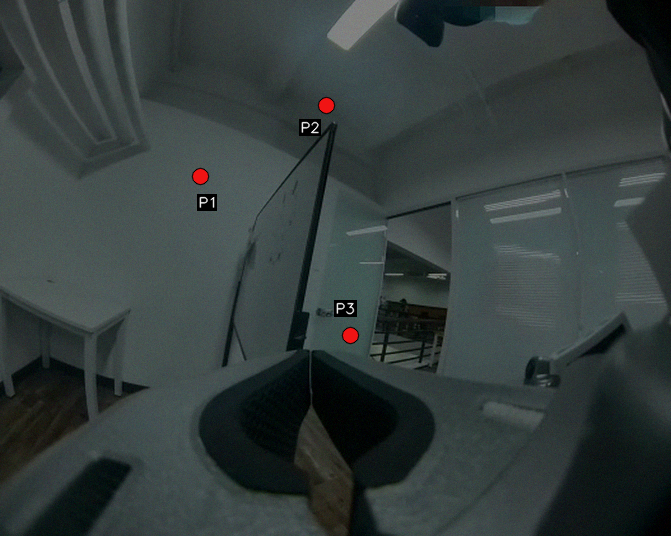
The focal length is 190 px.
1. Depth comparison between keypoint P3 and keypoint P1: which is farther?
Keypoint P3
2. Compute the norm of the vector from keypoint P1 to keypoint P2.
Roughly 194 cm
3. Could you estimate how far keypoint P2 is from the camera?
Roughly 211 cm
